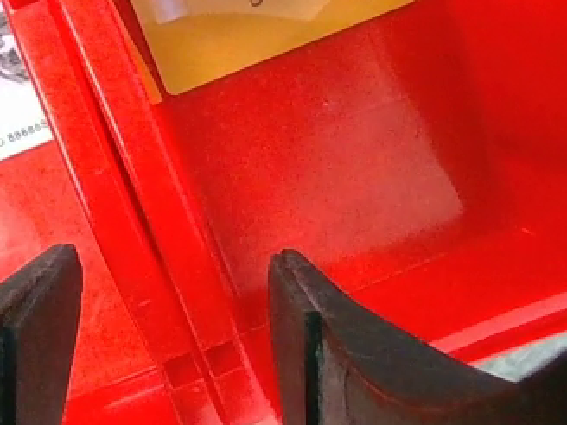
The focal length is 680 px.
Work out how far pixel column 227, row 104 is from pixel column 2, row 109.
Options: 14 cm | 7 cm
7 cm
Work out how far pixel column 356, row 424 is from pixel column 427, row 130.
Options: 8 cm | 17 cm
17 cm
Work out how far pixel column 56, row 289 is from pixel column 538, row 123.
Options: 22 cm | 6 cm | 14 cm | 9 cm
14 cm
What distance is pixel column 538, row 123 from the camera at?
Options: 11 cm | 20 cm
20 cm
